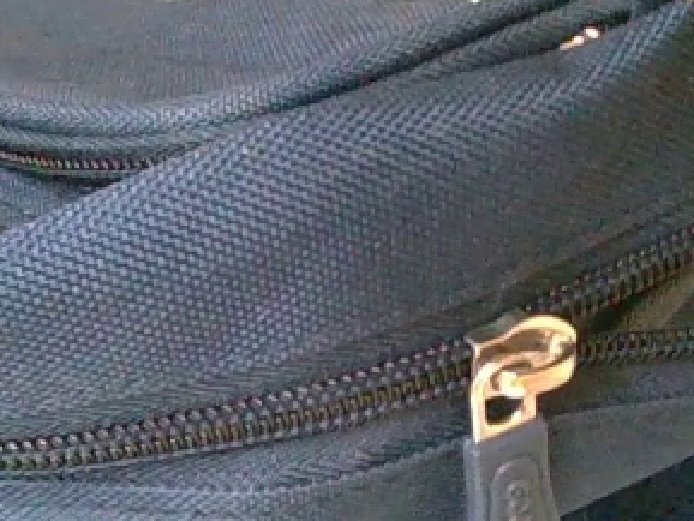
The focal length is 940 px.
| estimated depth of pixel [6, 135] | 0.15m. |
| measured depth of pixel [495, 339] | 0.12m. |
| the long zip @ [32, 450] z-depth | 0.12m. |
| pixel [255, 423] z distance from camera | 0.12m. |
